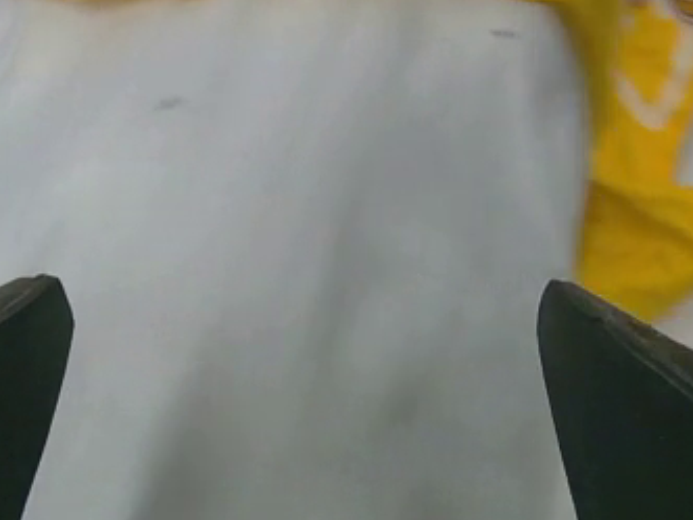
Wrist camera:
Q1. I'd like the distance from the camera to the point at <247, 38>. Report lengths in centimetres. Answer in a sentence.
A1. The distance between the lens and the point at <247, 38> is 27.7 cm.

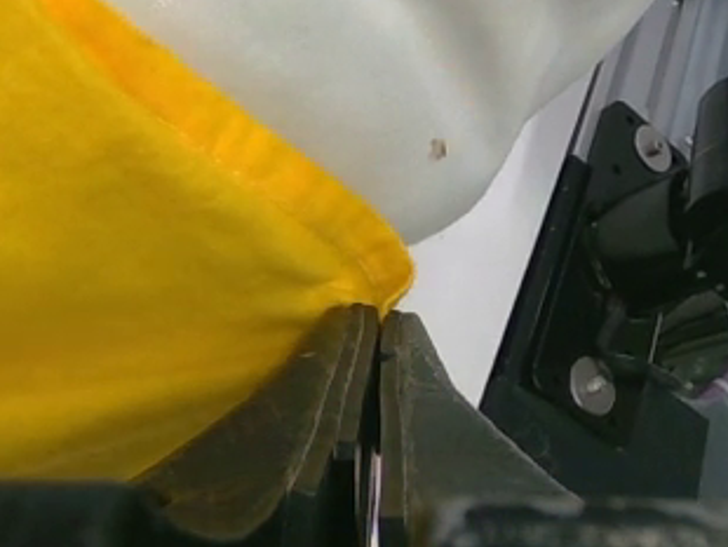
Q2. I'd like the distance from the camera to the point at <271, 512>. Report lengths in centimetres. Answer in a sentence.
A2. The distance between the lens and the point at <271, 512> is 7.0 cm.

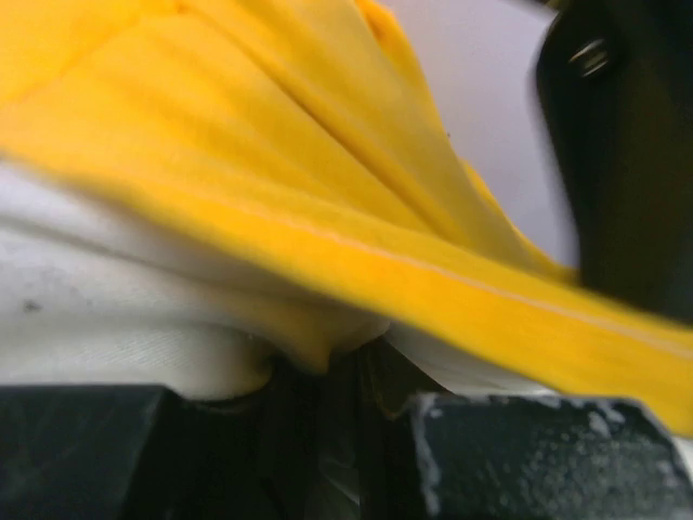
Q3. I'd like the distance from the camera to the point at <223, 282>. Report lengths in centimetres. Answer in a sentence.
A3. The distance between the lens and the point at <223, 282> is 9.1 cm.

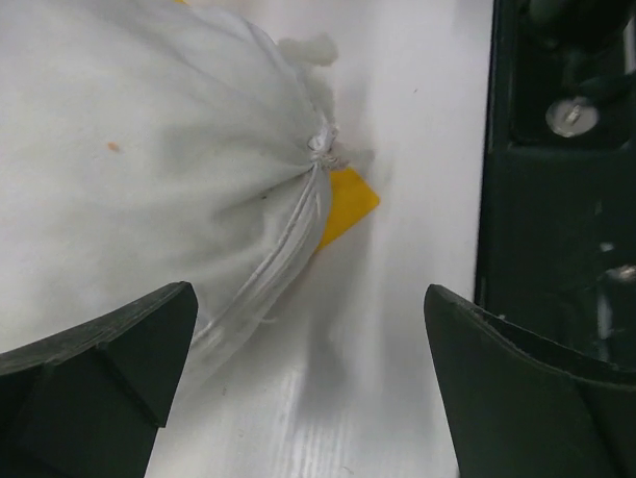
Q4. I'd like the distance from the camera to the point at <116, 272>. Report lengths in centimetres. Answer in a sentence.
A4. The distance between the lens and the point at <116, 272> is 14.9 cm.

